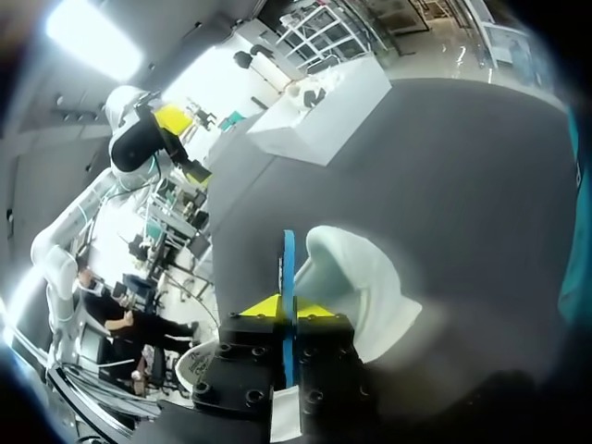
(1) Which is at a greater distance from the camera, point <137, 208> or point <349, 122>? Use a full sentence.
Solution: Looking at point <137, 208> and point <349, 122>, the one further back is point <137, 208>.
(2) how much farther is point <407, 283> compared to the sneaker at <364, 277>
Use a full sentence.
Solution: The camera's distance to point <407, 283> is greater than its distance to the sneaker at <364, 277> by 4.5 cm.
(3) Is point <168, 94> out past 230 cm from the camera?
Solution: yes
